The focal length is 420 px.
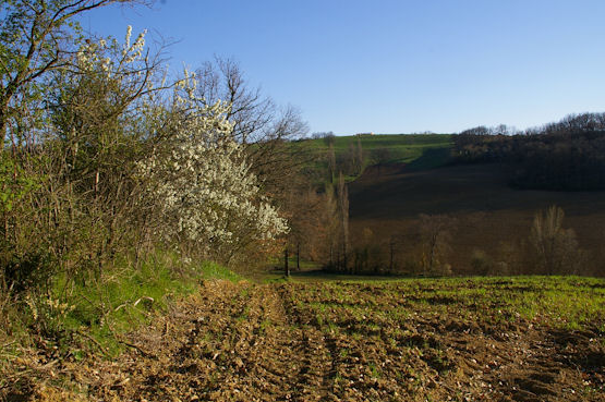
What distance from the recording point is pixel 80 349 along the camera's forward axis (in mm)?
4819

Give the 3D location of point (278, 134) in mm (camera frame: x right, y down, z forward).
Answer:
(-1406, -3879, 24269)

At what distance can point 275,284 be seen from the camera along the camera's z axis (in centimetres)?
1478

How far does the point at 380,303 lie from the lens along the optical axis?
398 inches

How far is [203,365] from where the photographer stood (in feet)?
16.8

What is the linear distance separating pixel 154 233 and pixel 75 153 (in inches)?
108

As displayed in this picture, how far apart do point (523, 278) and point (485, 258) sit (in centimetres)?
2323

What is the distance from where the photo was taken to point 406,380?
16.8 feet

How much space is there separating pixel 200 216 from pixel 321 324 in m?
5.96

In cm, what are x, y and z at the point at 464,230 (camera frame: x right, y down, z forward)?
(1976, 359, 5099)

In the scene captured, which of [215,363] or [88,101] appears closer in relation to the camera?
[215,363]

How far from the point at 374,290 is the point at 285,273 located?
24223mm

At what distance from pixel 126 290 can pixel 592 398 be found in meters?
6.65

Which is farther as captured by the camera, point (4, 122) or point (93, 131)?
point (93, 131)

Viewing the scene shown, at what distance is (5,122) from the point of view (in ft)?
15.2

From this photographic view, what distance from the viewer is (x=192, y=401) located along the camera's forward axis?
13.8 ft

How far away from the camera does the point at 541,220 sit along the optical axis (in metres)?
39.0

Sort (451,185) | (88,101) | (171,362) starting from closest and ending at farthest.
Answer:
(171,362)
(88,101)
(451,185)

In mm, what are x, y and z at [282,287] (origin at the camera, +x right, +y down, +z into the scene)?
(-649, 2832, 13687)

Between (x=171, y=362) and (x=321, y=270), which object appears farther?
(x=321, y=270)

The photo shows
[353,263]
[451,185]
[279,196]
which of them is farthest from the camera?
[451,185]

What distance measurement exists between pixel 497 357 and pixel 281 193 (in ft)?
57.9

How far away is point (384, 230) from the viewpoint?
52.8 metres
